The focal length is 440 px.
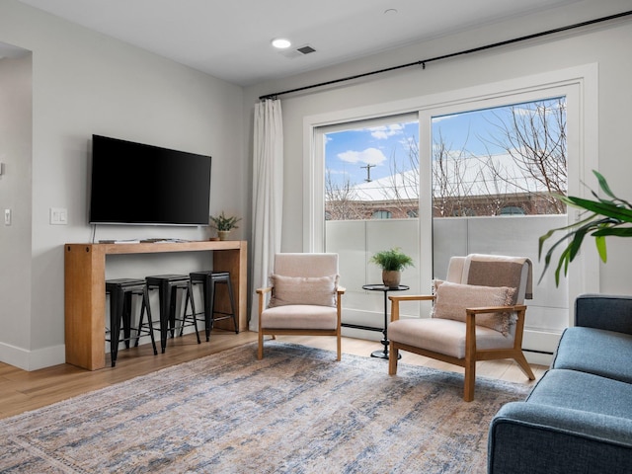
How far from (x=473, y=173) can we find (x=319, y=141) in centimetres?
170

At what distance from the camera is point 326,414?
2498mm

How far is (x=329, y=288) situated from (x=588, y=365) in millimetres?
2233

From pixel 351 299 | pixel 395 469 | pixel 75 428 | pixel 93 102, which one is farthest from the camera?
pixel 351 299

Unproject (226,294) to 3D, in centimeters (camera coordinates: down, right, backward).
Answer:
(62, -96, -474)

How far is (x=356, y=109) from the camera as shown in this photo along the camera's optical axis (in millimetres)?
4383

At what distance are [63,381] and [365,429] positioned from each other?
2176 millimetres

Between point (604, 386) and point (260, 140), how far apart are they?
4.01 metres

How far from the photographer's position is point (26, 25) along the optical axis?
331cm

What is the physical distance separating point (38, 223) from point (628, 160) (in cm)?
438

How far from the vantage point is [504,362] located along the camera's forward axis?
3518mm

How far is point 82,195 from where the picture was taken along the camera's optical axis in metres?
3.67

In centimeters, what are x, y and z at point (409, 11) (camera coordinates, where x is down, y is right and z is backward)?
(-178, 73, -346)

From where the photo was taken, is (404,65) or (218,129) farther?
(218,129)

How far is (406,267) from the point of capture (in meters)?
4.12

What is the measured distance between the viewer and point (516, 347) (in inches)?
115

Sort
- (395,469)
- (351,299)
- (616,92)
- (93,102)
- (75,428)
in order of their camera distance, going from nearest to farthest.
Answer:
(395,469), (75,428), (616,92), (93,102), (351,299)

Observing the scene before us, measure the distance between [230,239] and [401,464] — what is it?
11.4ft

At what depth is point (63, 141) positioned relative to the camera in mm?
3537

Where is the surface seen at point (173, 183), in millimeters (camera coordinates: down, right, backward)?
(-520, -1379, -4242)

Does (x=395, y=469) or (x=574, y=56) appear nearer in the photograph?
(x=395, y=469)

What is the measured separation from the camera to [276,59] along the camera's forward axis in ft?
14.5

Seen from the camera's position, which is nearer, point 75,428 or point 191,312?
point 75,428
